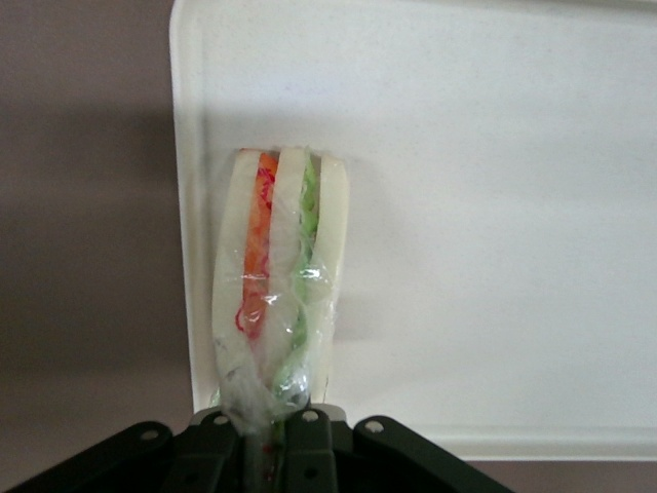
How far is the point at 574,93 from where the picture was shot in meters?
0.19

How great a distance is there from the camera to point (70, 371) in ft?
0.77

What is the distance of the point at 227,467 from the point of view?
0.323 ft

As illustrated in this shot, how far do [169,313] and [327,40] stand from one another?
0.17 metres

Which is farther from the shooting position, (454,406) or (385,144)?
(454,406)

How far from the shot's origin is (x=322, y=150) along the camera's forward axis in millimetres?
195

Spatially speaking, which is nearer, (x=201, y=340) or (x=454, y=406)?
(x=201, y=340)

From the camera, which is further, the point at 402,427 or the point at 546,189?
the point at 546,189

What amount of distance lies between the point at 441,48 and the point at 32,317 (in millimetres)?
257

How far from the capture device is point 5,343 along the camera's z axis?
8.89 inches

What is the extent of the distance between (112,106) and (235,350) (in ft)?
0.43

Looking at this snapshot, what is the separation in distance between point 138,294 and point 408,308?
5.99 inches

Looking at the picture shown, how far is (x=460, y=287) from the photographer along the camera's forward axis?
0.23 metres

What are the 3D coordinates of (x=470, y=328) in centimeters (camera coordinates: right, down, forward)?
(8.4, 4.6, 23.9)

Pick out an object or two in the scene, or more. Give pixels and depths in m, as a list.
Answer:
- wrapped sandwich (278, 288): 0.143 m
- tray (493, 205): 0.211 m

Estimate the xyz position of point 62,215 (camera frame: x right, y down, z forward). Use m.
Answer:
(-0.137, -0.019, 0.201)

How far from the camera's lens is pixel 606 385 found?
262 millimetres

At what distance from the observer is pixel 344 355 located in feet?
0.79
